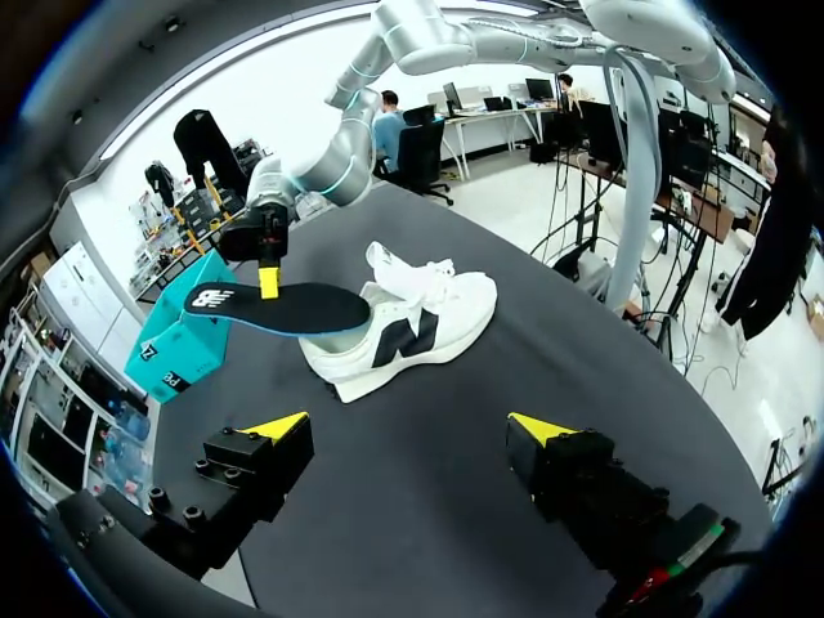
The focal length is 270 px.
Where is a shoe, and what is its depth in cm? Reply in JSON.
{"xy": [433, 312], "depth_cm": 35.6}
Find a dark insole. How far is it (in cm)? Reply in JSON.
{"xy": [310, 309], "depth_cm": 31.4}
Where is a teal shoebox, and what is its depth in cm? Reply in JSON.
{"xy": [182, 346], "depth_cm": 44.4}
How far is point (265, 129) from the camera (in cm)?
218.5
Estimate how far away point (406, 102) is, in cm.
259.5
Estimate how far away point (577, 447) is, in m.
0.067
